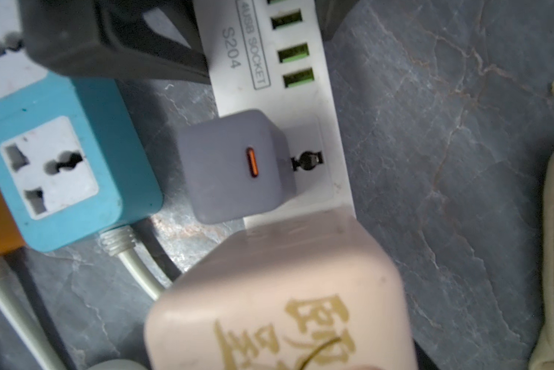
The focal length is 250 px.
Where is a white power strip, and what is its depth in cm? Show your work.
Location: (242, 12)
Edges: (218, 112), (331, 90)
Size in pixels = sqrt((331 - 218)**2 + (112 - 90)**2) = 115 px
Real size ~ 4.7 cm
Distance = focal length * real size / size in pixels = 250 * 4.7 / 115 = 10.2 cm
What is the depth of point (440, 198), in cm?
13.7
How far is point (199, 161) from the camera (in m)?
0.072
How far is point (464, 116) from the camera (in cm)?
13.3
